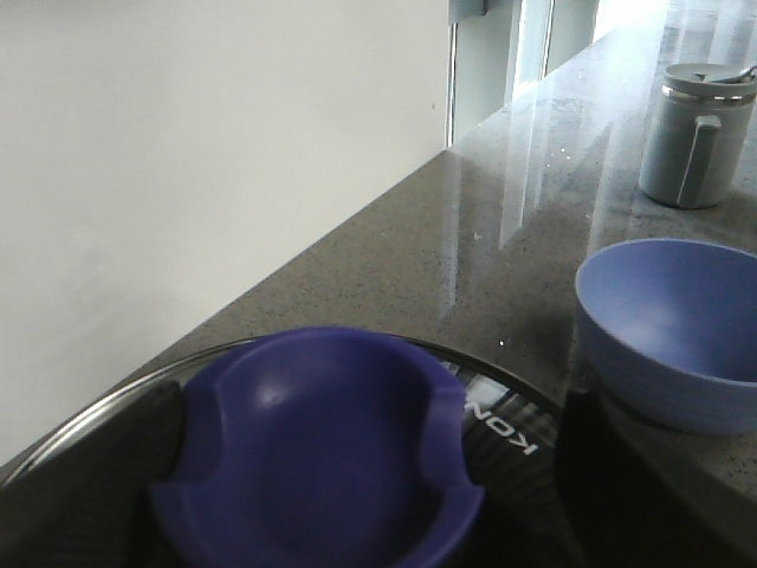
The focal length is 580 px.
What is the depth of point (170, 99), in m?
0.375
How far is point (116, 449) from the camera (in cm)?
8.6
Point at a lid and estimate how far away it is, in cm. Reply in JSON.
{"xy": [687, 77], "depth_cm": 57.2}
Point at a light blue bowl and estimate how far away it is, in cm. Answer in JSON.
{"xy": [666, 314], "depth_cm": 40.8}
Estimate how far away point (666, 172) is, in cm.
59.2
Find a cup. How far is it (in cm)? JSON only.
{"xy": [700, 121], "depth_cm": 55.0}
